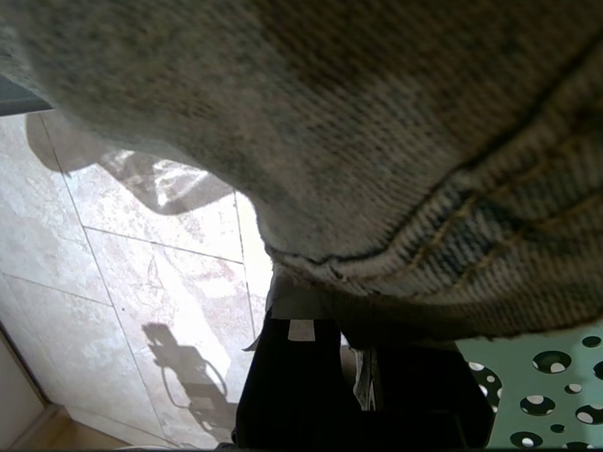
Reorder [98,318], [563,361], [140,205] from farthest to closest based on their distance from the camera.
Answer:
[98,318] > [140,205] > [563,361]

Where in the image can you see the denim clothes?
(405, 154)

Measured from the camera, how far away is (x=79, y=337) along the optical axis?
1034 millimetres

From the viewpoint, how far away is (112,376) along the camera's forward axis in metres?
1.087

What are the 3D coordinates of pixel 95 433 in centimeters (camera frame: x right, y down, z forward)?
(-66.8, 67.3, 134.8)

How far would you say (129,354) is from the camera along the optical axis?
983 mm

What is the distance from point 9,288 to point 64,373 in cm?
31.8

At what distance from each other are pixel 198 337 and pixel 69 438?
0.882 m

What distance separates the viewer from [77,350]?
107.5cm

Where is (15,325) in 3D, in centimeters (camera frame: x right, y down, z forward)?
(-78.2, 27.3, 114.0)

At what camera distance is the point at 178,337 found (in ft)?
2.825

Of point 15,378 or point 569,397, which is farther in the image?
point 15,378

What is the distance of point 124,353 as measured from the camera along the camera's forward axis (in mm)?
987

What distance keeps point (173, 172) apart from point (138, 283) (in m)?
0.293

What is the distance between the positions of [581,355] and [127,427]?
132.7 cm

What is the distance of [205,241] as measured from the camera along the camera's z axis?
67.8cm

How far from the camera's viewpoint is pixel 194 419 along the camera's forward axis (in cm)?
104.1

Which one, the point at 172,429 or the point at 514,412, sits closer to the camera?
the point at 514,412
